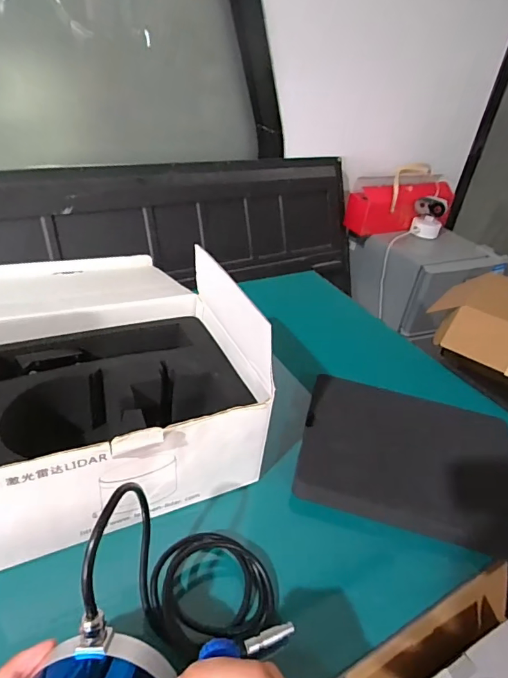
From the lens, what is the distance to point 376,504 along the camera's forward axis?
1.611 feet

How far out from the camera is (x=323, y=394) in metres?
0.58

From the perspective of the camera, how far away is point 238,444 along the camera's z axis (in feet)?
1.43

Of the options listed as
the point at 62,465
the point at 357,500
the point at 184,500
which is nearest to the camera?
the point at 62,465

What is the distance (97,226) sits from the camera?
95.2 cm

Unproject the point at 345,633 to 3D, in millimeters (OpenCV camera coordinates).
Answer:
(79, 255, 384)

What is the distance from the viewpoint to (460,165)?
1537mm

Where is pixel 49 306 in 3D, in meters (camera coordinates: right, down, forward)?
(-0.233, -0.037, 0.504)

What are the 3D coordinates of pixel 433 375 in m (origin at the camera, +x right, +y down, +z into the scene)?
(0.284, 0.059, 0.700)

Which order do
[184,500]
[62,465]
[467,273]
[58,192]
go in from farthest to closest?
[467,273] → [58,192] → [184,500] → [62,465]

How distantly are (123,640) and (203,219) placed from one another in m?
0.97

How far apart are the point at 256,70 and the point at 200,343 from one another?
3.227 ft

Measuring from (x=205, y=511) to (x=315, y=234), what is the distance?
1003 mm

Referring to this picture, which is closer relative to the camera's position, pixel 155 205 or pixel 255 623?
pixel 255 623

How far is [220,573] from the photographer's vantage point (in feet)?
1.34

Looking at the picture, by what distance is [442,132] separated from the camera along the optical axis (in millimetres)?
1466

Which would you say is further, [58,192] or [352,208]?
[352,208]

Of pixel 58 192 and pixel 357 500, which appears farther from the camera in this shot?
pixel 58 192

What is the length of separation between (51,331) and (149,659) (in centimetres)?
35.0

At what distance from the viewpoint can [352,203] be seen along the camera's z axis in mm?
1304

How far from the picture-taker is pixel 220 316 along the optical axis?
504 mm

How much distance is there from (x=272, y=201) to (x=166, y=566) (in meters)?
1.00

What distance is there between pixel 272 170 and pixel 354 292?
0.45 meters
